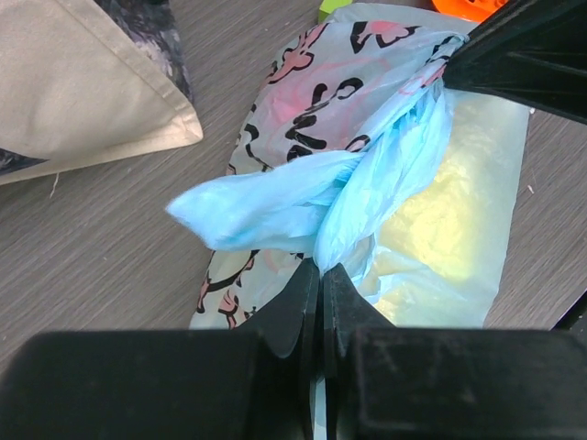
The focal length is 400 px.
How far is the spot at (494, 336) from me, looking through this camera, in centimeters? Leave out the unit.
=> 3.3
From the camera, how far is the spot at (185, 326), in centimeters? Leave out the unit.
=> 32.5
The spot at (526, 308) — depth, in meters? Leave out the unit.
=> 0.325
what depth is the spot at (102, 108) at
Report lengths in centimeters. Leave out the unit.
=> 27.8
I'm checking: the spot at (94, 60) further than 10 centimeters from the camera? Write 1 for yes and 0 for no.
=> 1
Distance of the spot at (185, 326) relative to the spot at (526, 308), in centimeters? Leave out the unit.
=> 28.8
